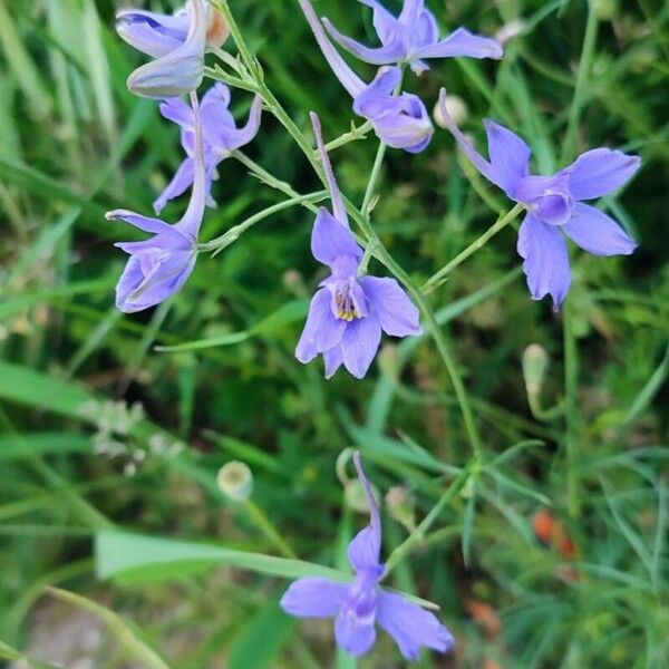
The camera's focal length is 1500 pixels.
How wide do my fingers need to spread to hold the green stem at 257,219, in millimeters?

1 mm

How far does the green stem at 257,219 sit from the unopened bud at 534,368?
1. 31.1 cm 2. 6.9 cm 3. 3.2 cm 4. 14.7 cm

2. 6.9 cm

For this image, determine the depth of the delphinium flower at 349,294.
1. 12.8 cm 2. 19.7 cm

2. 19.7 cm

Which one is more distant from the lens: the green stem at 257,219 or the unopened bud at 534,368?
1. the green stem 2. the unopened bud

2. the unopened bud

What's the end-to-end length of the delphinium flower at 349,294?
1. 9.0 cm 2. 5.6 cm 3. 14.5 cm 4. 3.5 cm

4. 3.5 cm

